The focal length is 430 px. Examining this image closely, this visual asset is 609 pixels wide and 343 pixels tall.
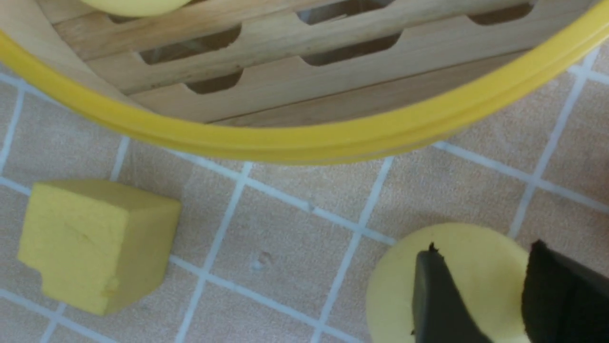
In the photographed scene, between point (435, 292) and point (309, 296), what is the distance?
0.085 m

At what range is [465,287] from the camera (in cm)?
12.3

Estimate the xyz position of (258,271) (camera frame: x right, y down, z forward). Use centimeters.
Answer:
(-2.2, 3.7, 17.4)

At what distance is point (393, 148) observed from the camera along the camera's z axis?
100 millimetres

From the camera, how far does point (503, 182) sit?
147 millimetres

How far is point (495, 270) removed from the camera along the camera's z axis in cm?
12.4

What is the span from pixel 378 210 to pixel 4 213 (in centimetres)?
16.6

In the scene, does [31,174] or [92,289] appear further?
[31,174]

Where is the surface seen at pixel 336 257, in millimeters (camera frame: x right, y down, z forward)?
(9, 30, 165)

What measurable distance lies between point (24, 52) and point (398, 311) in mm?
129

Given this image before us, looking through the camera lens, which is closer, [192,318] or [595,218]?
[595,218]

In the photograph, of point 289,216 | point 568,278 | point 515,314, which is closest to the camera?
point 568,278

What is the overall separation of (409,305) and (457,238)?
0.025m

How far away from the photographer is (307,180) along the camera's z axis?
0.165 m

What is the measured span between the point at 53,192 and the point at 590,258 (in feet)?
0.593

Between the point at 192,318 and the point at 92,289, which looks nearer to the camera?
the point at 92,289

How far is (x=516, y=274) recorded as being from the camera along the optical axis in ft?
0.405

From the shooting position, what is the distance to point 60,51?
5.36 inches

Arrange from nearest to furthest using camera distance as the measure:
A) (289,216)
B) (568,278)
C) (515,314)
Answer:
(568,278)
(515,314)
(289,216)

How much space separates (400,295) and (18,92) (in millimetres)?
183

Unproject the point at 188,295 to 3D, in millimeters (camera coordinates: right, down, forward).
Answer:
(-51, 47, 178)

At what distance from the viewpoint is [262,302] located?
174 millimetres

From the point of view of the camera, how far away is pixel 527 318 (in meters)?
0.109
